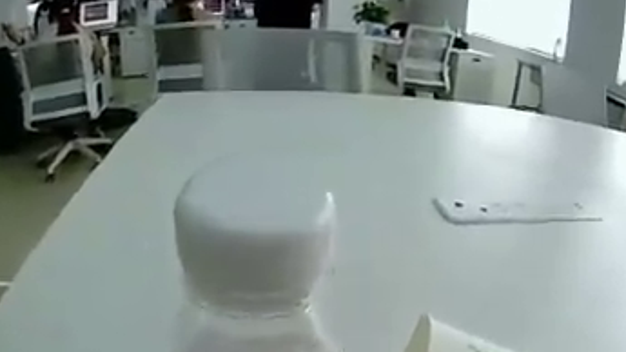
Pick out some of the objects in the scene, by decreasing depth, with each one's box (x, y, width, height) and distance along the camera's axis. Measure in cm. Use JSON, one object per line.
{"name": "office chair", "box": [397, 24, 58, 74], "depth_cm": 286.9}
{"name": "computer monitor", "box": [80, 0, 38, 29], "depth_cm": 264.6}
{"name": "office chair", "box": [149, 22, 71, 74], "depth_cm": 222.4}
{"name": "office chair", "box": [18, 33, 94, 148], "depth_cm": 201.9}
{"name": "office chair", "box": [205, 27, 165, 66], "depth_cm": 93.2}
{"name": "white power strip", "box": [434, 198, 168, 27], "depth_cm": 41.7}

